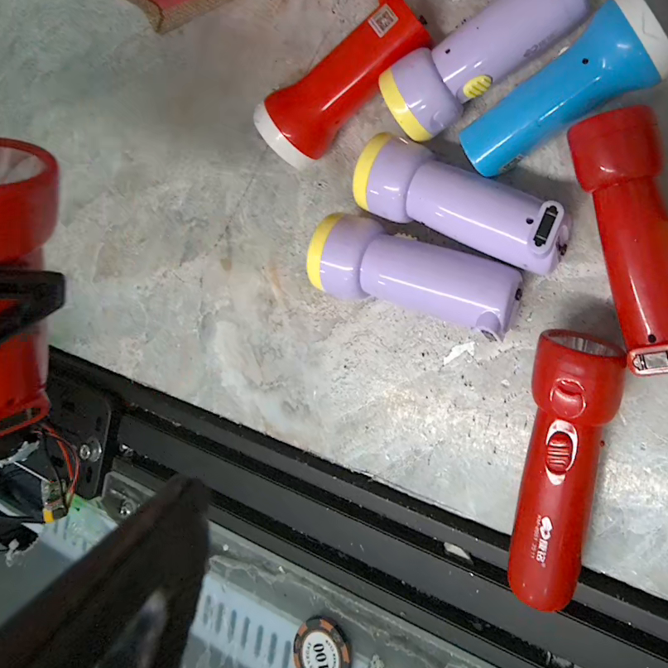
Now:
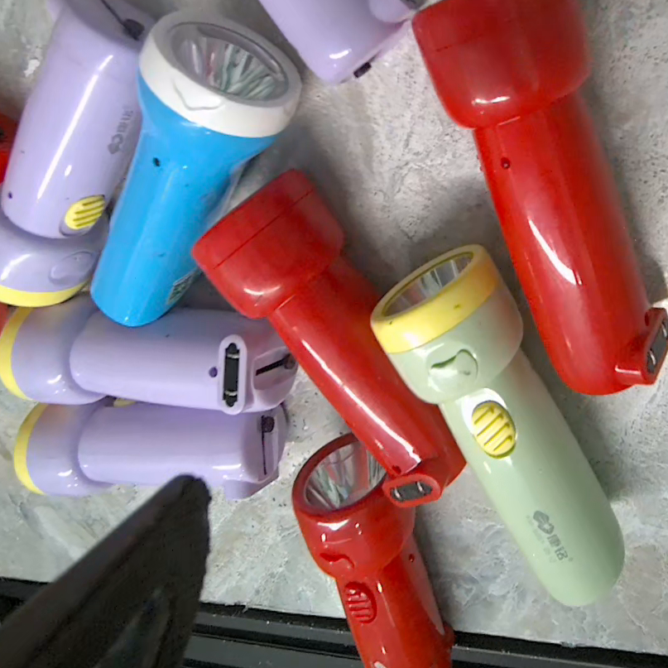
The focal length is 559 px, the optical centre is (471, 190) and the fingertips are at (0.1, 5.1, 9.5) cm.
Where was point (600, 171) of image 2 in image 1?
out of view
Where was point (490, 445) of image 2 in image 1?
out of view
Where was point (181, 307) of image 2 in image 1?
[504, 179]
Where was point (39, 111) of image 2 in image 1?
[506, 7]
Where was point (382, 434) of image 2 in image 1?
[645, 309]
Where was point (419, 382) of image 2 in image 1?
out of view
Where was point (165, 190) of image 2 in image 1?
[579, 80]
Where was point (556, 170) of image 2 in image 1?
out of view
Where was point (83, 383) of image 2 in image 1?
[410, 202]
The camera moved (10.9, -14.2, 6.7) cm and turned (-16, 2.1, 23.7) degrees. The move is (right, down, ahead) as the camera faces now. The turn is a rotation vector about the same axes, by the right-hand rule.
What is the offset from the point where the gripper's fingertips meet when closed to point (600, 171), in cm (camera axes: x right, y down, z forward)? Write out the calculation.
Same point in image 1: out of view, so can't triangulate
Depth ≈ 16.0 cm
Right of the camera = (x - centre x) × depth / focal length = (600 - 471) × 16.0 / 559 = 3.7 cm
Down from the camera = (y - centre y) × depth / focal length = (171 - 190) × 16.0 / 559 = -0.5 cm
Offset = (right, down, depth) - fingertips = (3.7, -0.5, 16.0) - (0.1, 5.1, 9.5) = (3.6, -5.6, 6.5) cm
Between the fingers? no
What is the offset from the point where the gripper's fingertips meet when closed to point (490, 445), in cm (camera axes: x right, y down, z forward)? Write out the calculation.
Same point in image 1: out of view, so can't triangulate
Depth ≈ 18.1 cm
Right of the camera ≈ 0.6 cm
Down from the camera ≈ 7.7 cm
Offset = (right, down, depth) - fingertips = (0.6, 7.7, 18.1) - (0.1, 5.1, 9.5) = (0.5, 2.6, 8.6) cm
Between the fingers? no
